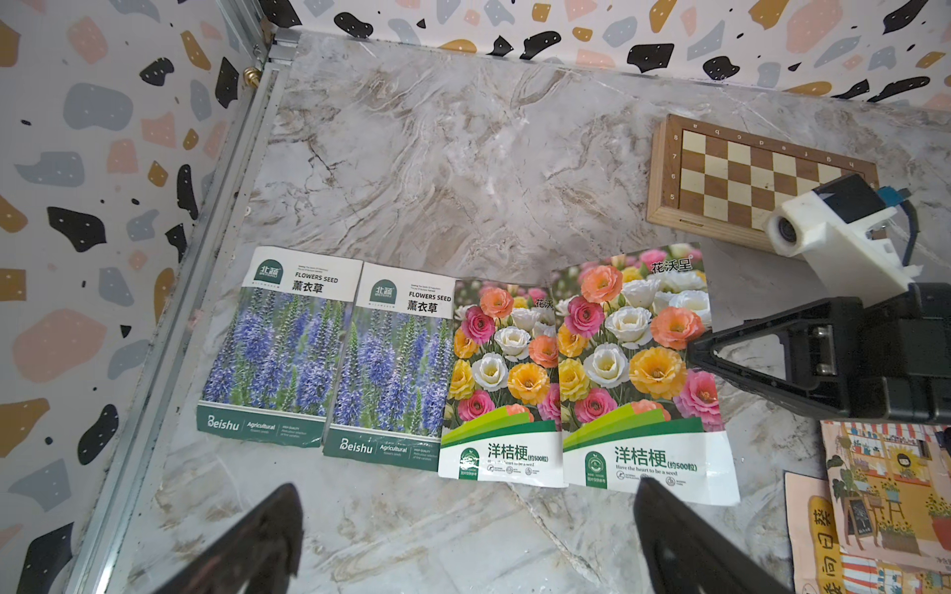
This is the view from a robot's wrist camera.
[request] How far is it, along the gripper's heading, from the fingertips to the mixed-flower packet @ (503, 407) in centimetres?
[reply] Approx. 17.3 centimetres.
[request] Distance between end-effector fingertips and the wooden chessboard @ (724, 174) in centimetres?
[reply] Approx. 43.1 centimetres.
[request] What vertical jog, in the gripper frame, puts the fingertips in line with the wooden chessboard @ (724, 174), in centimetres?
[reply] Up: 4.7 centimetres.
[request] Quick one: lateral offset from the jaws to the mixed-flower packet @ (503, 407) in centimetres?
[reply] Right: 3.1 centimetres.
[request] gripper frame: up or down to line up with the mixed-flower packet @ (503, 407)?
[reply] Down.
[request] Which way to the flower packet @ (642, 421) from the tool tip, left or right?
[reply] Right.
